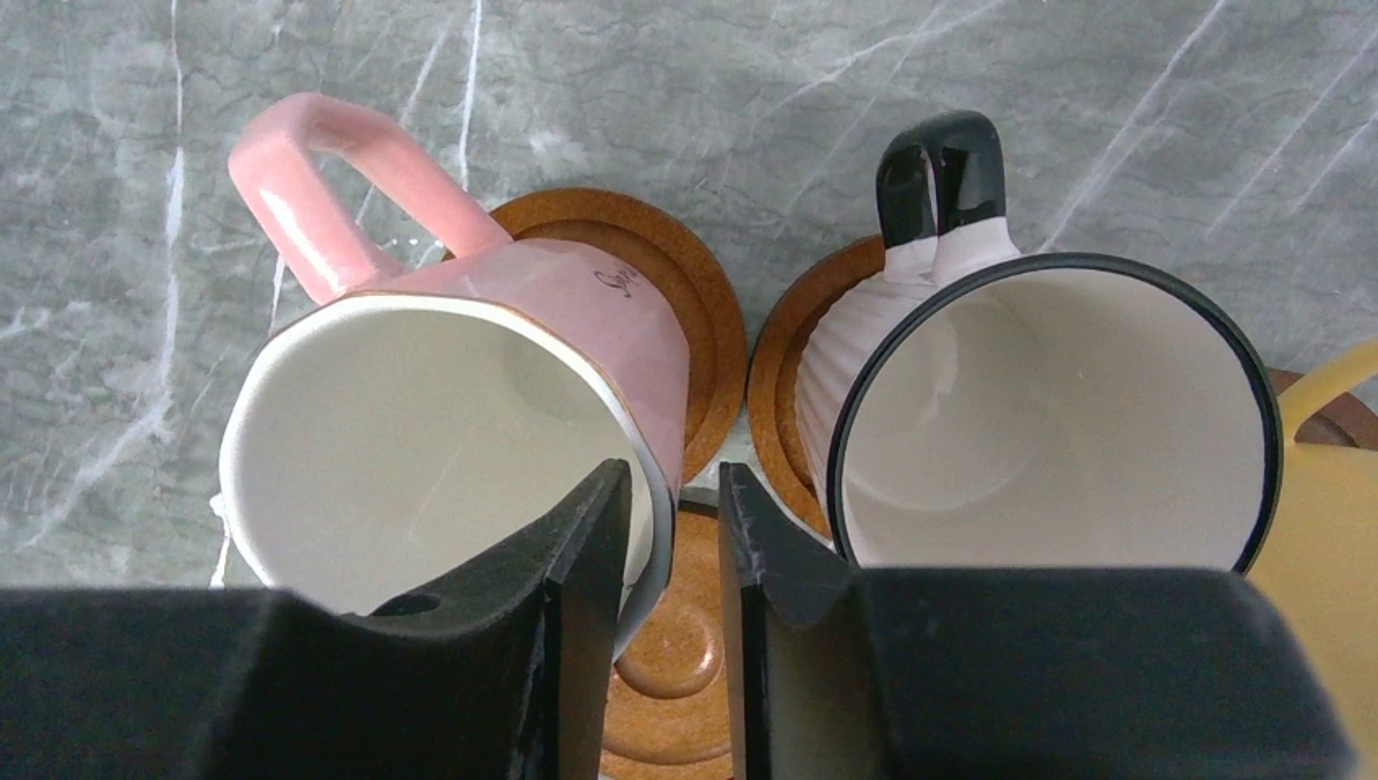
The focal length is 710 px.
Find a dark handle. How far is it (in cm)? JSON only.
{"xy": [940, 174], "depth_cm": 14.2}
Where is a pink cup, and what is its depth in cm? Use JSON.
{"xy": [423, 421], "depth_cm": 16.7}
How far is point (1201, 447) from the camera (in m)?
0.148
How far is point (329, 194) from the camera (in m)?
0.123
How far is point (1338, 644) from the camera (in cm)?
15.2
